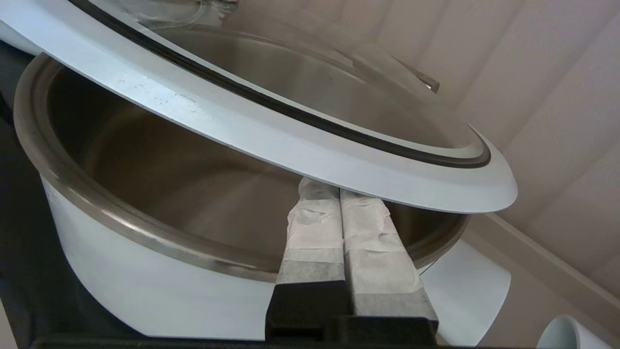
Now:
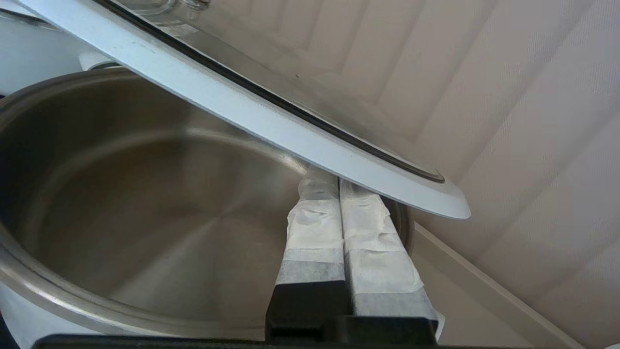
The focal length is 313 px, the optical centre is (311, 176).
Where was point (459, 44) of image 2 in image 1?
out of view
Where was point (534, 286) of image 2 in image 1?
[593, 255]
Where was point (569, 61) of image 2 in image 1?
out of view
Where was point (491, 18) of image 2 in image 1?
out of view
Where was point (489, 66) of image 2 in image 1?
[549, 16]
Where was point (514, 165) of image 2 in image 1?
[573, 125]
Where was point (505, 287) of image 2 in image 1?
[557, 256]
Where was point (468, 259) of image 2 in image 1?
[516, 228]
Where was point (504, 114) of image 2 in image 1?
[564, 69]
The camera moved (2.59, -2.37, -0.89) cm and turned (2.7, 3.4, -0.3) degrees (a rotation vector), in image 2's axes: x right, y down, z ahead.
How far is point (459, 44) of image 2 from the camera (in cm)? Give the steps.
Same point in image 1: out of view, so can't triangulate
Depth ≈ 36.5 cm
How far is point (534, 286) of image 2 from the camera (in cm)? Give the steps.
Same point in image 1: (593, 255)
Lens distortion: small
Without the rotation = (593, 255) rotated by (-2.7, -3.4, 0.3) degrees = (564, 268)
Parallax in x = 564 − 534 = 30 px
Pixels from centre = 564 − 311 = 253 px
Depth = (focal length × move right − pixels from centre × move ahead) ÷ parallax = (313 × 2.59 − 253 × (-0.89)) ÷ 30 = (810.67 − (-225.17)) ÷ 30 = 1035.84 ÷ 30 = 34.5 cm
